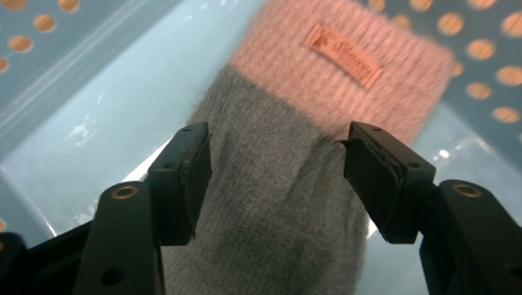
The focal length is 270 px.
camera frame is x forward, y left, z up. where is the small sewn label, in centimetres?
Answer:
(13.0, -3.2, 5.2)
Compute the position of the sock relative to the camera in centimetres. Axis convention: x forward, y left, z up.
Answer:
(11.2, -0.7, -4.1)
